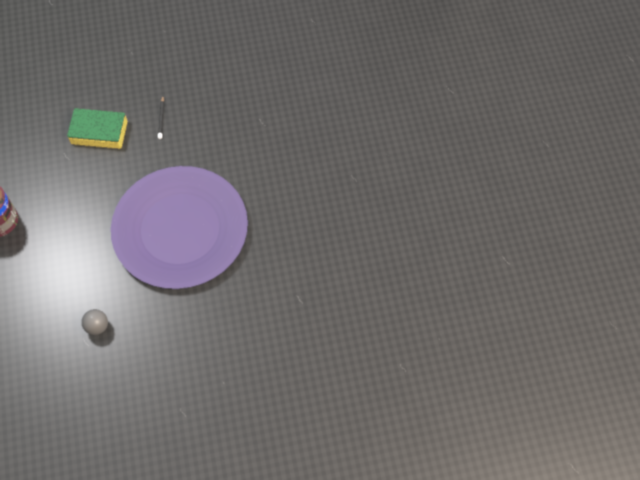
dist the ball at pixel (94, 322) to the sponge at pixel (97, 128) in meters?
=> approx. 0.38 m
Is it more than 0.6 m from the camera to the plate at pixel (179, 227)? Yes or no?
=> yes
how far away is the sponge at pixel (97, 128) from the camera in this shot
Measure in meters.
=> approx. 1.63 m
quick q: the ball at pixel (94, 322) under 2.4 m from the cam? Yes or no?
=> yes
How far is the spot at (169, 244) from me, looking through this camera in meters?
=> approx. 1.56 m
